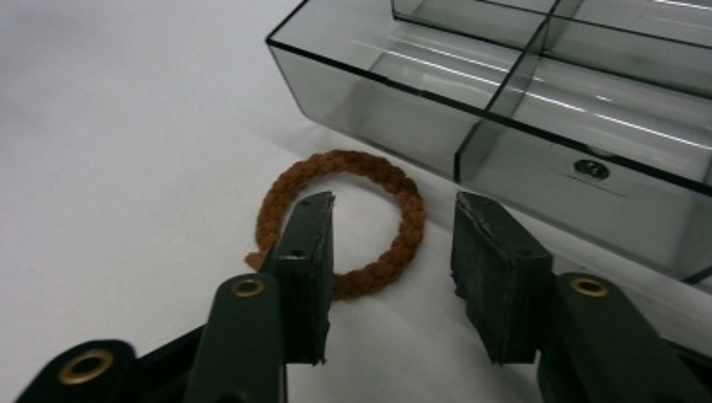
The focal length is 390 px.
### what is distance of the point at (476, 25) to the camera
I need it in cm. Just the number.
14.5

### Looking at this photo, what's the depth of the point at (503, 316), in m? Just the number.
0.069

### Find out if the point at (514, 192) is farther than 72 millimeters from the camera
Yes.

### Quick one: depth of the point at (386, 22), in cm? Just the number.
15.5

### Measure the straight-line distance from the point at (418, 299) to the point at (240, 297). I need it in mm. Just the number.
61

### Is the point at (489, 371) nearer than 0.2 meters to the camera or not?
Yes.

